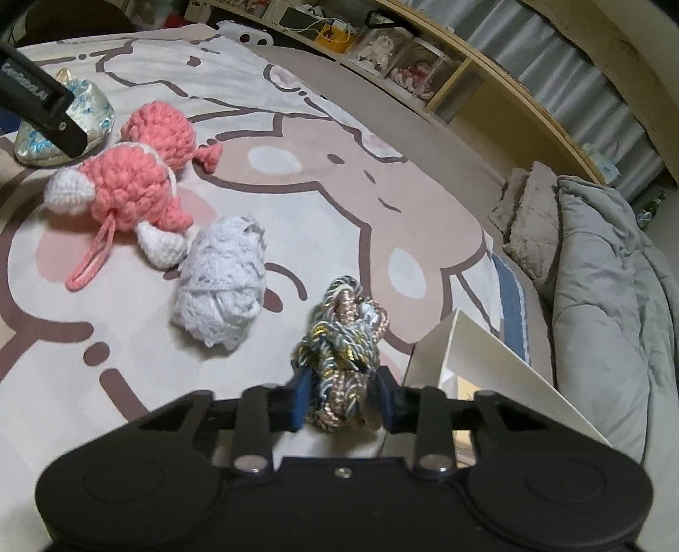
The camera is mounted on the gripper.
What distance separates point (200,378) from the camera?
[A] 14.1cm
[B] 25.4cm
-> [A]
Which one is deeper in the image, point (534,313) or point (254,254)?
[A] point (534,313)
[B] point (254,254)
-> [A]
how far is point (534,313) from point (227,64) in real life
[A] 143.5cm
[B] 67.3cm
-> [B]
What depth would a depth sensor at the camera report for point (405,57)?
[A] 136.8cm
[B] 352.5cm
[C] 219.6cm
[D] 85.2cm
-> [D]
From where this photo was taken, how far away is point (321,221)?
[A] 26.7cm
[B] 18.6cm
[C] 12.9cm
-> [A]
how far point (321,221) from point (237,222)
[A] 5.4cm
[B] 10.8cm
-> [B]
